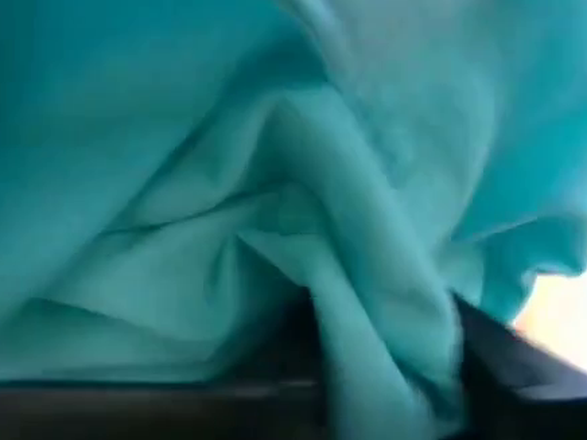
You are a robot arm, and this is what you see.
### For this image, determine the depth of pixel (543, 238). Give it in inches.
4.8in.

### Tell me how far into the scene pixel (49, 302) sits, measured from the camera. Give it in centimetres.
10.3cm.

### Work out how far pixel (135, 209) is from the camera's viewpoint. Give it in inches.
4.0in.

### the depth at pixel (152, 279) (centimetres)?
10.0cm.

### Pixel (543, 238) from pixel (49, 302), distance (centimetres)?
13.1cm.

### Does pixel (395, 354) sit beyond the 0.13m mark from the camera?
Nope.

